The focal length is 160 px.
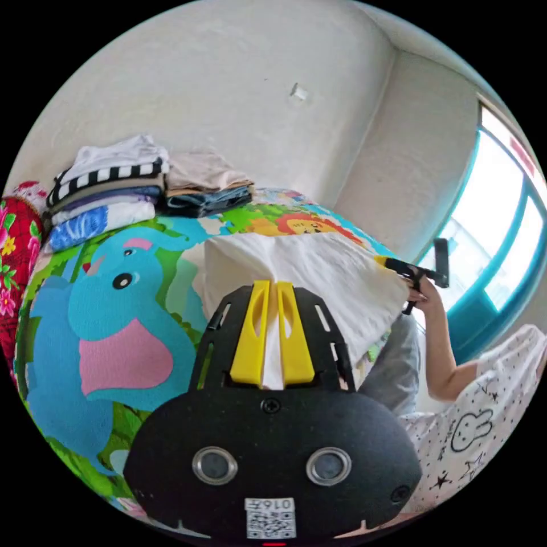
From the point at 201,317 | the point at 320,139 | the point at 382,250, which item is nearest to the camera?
the point at 201,317

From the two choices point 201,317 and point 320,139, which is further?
point 320,139

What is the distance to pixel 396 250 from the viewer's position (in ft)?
4.862

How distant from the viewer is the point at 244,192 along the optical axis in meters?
0.604

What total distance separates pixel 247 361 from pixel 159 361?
0.726 feet

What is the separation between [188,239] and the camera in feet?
1.369

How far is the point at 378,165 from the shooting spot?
1279mm

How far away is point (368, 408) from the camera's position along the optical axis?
1.62 inches

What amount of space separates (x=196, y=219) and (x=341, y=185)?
5.864 feet

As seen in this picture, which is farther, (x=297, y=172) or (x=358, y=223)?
(x=358, y=223)

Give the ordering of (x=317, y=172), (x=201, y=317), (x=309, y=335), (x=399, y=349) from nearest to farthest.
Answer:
(x=309, y=335) → (x=201, y=317) → (x=399, y=349) → (x=317, y=172)

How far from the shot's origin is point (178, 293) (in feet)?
0.932

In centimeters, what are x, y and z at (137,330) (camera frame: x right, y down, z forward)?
(-23.3, 8.7, 20.4)

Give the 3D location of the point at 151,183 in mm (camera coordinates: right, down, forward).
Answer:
(-408, -316, 384)

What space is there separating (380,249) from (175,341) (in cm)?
91.5

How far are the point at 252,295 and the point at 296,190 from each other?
4.704ft

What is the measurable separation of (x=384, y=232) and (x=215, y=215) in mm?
1756

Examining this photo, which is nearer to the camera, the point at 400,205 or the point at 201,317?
the point at 201,317

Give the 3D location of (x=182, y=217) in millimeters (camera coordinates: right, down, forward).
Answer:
(-332, -217, 498)

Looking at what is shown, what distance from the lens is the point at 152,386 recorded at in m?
0.158

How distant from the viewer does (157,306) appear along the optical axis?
0.249 m

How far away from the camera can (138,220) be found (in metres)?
0.394

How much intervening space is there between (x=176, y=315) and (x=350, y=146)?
1978 millimetres
